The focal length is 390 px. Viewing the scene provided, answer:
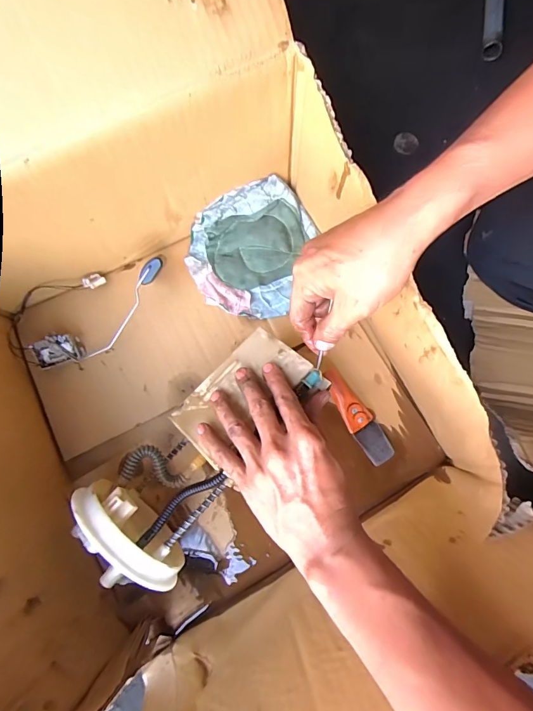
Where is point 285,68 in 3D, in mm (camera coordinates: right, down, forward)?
(17, -258, 359)

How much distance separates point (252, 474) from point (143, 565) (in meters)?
0.128

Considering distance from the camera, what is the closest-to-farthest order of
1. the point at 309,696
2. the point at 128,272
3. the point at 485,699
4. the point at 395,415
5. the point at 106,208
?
the point at 485,699 → the point at 309,696 → the point at 106,208 → the point at 395,415 → the point at 128,272

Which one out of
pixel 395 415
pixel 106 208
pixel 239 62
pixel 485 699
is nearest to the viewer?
pixel 485 699

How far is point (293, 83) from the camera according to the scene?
375 millimetres

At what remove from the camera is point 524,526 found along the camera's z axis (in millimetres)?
332

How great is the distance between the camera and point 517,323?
0.486 meters

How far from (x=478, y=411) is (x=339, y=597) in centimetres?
20.2

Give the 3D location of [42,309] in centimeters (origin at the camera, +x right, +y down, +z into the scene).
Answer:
(-27.9, -5.7, 49.8)

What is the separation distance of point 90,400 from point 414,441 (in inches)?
15.17

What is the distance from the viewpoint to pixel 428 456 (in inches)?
17.62

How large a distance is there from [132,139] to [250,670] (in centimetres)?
48.3

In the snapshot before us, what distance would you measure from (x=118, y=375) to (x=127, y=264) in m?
0.145

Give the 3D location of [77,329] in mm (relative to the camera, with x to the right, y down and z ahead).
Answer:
(-235, -32, 494)

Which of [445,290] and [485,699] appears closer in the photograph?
[485,699]

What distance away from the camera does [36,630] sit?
324 millimetres

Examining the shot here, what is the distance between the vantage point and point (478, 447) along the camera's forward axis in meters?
0.366

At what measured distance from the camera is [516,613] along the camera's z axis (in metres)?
0.279

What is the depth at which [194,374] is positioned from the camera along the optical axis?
0.472 meters

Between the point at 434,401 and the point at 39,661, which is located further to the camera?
the point at 434,401

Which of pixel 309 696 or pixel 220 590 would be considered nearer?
pixel 309 696

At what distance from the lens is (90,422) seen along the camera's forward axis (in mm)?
465

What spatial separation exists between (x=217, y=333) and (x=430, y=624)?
0.355 metres
